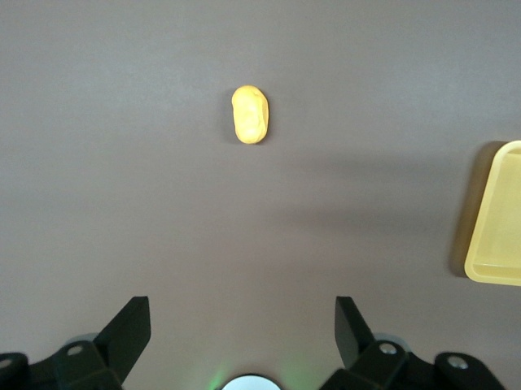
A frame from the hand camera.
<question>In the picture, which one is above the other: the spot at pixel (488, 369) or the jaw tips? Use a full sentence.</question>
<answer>The jaw tips appear above the spot at pixel (488, 369) in the picture.</answer>
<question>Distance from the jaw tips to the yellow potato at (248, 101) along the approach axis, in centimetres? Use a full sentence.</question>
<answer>Counting only the direction the gripper points, the yellow potato at (248, 101) is ahead of the jaw tips by 34.0 centimetres.</answer>
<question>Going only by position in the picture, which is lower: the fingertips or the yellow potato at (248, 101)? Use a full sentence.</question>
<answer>The fingertips are lower in the picture.</answer>
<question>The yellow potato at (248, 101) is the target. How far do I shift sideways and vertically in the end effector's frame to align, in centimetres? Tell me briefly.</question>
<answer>Go 1.2 centimetres left and 18.4 centimetres up.</answer>
